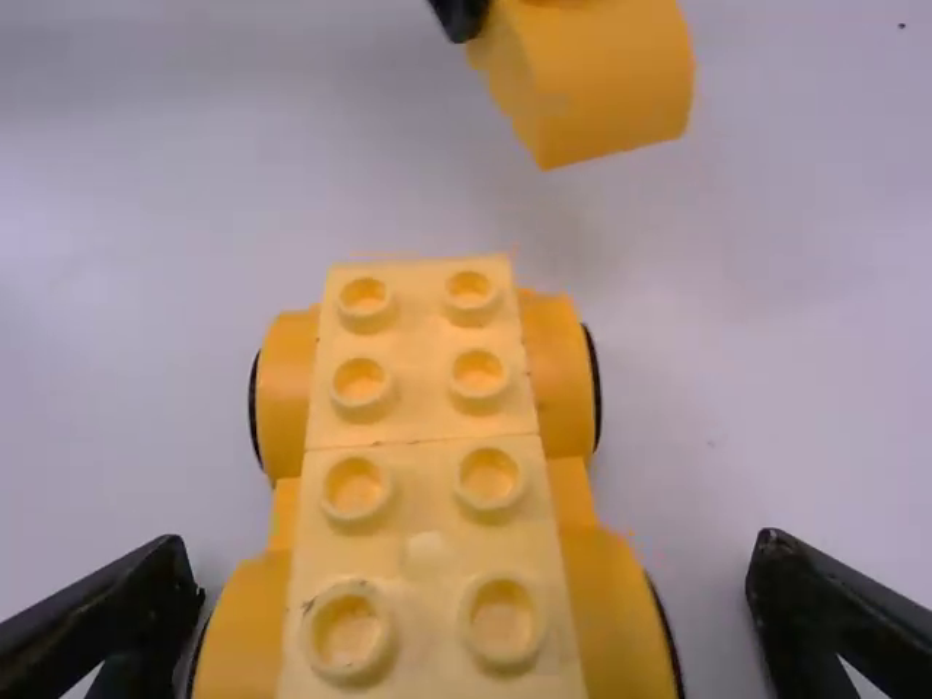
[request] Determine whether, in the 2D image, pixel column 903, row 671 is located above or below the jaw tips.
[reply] below
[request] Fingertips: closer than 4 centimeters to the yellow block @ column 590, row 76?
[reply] no
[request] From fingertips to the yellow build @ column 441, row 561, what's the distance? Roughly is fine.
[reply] 3 centimeters
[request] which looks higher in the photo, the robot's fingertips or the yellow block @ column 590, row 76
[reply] the yellow block @ column 590, row 76
